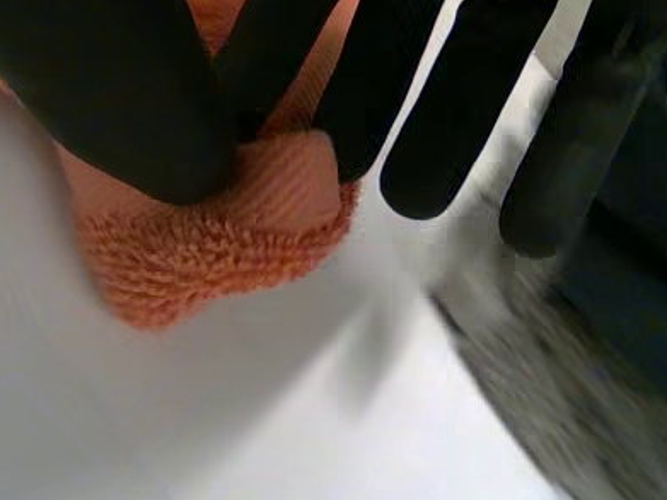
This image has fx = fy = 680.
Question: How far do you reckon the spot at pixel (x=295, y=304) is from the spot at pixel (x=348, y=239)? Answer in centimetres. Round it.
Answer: Approximately 4 cm.

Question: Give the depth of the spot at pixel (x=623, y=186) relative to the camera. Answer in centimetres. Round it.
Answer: Depth: 16 cm.

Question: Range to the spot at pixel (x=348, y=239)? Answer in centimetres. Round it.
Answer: It's 19 cm away.

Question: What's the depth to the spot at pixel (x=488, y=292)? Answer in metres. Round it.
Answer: 0.20 m.

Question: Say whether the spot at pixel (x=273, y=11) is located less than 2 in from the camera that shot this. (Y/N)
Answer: N

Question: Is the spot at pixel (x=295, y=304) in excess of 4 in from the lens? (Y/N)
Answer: Y

